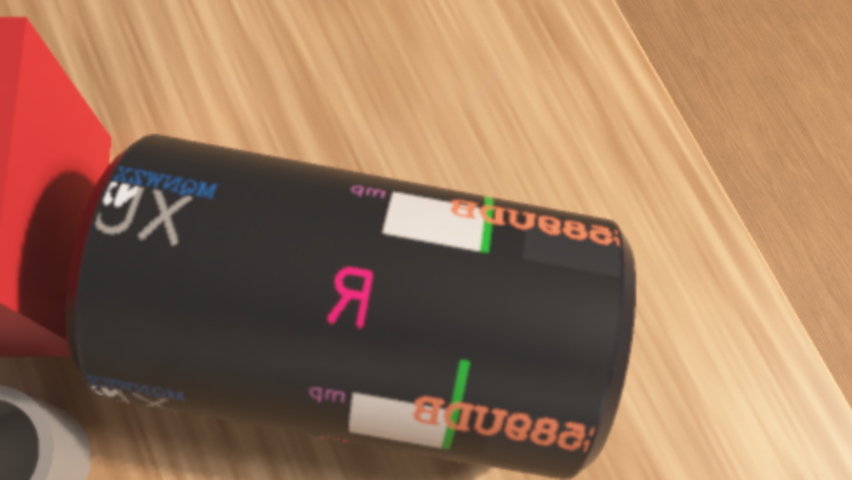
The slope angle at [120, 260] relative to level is 12°.
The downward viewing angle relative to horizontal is 71°.
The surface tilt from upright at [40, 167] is 0°.
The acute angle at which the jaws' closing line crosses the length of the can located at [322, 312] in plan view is 9°.
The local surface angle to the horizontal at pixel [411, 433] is 67°.
